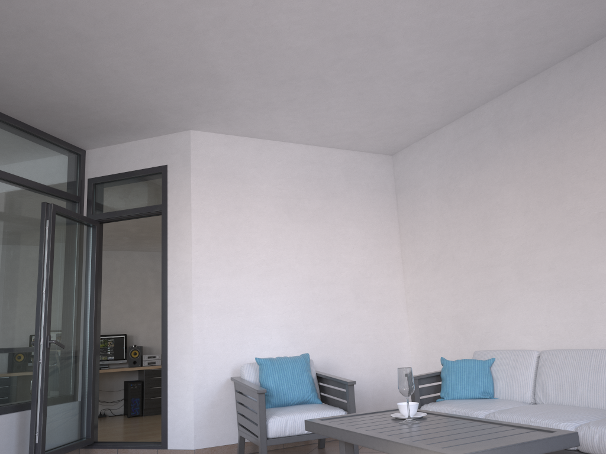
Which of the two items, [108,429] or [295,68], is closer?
[295,68]

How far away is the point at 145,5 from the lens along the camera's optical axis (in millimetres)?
3076

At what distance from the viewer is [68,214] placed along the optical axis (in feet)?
14.9

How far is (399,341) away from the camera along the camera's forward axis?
5.42 m

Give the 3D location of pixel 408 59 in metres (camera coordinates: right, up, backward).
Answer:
(0.77, 1.23, -3.85)

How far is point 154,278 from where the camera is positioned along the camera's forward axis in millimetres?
9221

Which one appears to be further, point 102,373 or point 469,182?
point 102,373

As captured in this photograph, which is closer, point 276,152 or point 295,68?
point 295,68

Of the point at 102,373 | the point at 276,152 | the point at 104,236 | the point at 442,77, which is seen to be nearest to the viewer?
the point at 442,77

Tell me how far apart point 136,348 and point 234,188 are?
15.7 feet

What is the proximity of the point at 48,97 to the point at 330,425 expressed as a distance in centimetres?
326

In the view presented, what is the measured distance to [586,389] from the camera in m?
3.38

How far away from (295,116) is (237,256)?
1.39m

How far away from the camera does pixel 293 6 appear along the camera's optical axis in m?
3.16

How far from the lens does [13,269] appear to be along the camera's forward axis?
429 cm

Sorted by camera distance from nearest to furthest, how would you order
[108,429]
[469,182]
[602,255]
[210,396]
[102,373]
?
[602,255] → [210,396] → [469,182] → [108,429] → [102,373]

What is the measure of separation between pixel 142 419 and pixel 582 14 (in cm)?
744

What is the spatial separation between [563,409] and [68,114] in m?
4.33

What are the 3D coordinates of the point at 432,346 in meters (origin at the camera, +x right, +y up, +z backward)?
(1.27, -1.17, -5.17)

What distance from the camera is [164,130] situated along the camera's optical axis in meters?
4.88

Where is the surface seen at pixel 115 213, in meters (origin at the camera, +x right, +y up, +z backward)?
(-1.79, 0.13, -4.99)

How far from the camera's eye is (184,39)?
136 inches

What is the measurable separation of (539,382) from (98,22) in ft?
12.5
